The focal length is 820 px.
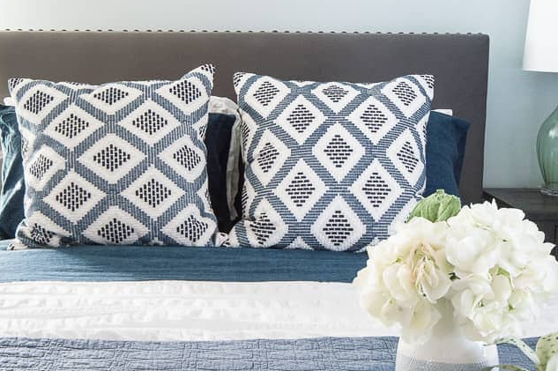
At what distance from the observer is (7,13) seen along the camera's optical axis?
9.38 feet

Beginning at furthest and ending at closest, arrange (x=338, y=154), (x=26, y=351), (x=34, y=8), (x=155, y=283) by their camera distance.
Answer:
(x=34, y=8) > (x=338, y=154) > (x=155, y=283) > (x=26, y=351)

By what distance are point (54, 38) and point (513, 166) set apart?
1.72 m

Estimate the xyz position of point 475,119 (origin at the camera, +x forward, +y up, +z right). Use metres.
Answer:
(2.86, 0.23, 0.68)

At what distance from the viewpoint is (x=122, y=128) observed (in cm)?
212

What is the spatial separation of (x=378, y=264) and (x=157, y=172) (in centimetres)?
114

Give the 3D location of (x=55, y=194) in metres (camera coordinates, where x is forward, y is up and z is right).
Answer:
(2.09, -0.02, -0.57)

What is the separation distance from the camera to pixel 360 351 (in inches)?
56.9

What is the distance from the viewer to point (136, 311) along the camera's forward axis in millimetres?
1620

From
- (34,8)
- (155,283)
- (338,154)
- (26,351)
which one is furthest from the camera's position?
(34,8)

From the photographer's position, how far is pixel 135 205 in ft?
6.88

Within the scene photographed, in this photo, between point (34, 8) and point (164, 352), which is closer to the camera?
point (164, 352)

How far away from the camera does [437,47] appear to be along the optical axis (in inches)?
111

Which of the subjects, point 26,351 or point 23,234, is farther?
point 23,234

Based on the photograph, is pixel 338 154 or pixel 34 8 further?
pixel 34 8

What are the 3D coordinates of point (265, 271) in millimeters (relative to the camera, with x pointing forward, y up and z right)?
(1944, -204, -32)

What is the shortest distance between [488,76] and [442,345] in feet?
6.74

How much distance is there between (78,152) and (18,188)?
29 centimetres

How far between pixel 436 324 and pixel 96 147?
4.08 feet

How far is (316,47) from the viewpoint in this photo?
2.79 metres

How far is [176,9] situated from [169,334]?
1649 millimetres

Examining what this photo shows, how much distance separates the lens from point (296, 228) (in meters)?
2.13

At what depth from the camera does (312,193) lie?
6.99ft
